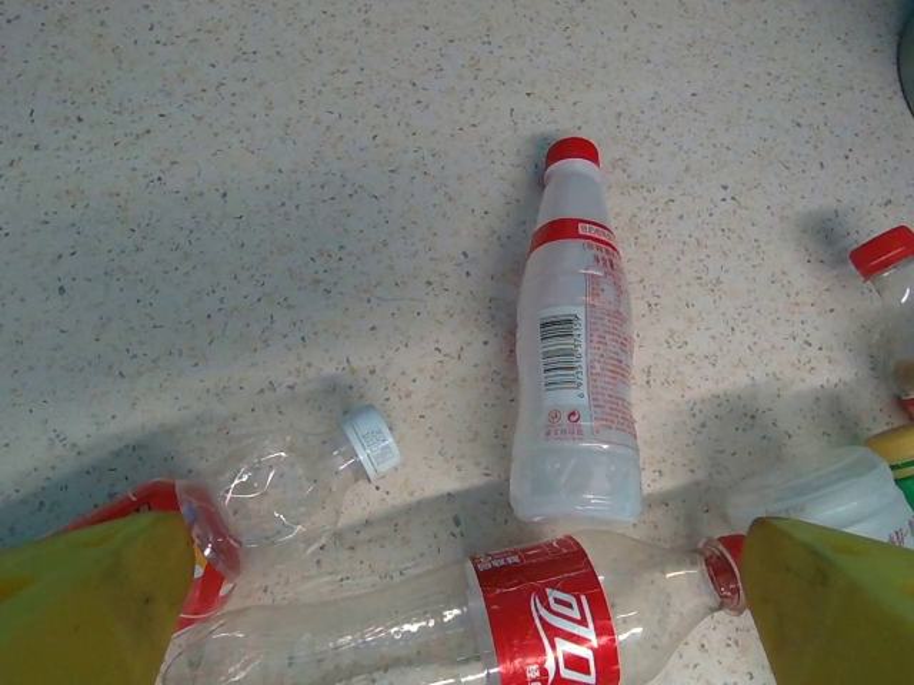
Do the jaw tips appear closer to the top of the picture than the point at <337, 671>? Yes.
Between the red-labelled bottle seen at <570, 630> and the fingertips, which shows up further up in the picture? The fingertips.
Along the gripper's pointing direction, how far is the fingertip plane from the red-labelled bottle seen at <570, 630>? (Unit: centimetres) 6 centimeters.
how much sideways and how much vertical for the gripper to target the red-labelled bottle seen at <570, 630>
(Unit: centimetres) Right: 4 centimeters / down: 11 centimeters.
